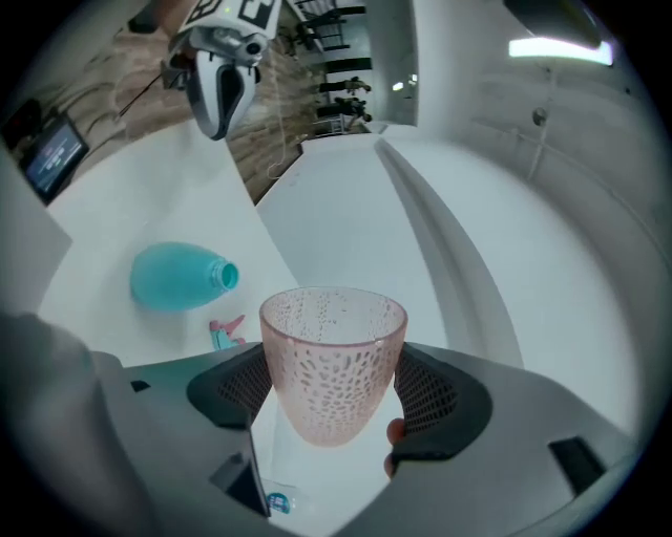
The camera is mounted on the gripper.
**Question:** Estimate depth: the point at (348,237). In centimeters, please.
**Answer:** around 89.8cm

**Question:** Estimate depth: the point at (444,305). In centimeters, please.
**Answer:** around 55.5cm

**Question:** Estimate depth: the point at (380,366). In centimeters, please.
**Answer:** around 6.2cm

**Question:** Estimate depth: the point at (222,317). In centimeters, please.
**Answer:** around 25.4cm

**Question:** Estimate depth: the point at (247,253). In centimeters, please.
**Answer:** around 34.1cm

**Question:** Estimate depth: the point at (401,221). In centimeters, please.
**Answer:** around 93.4cm

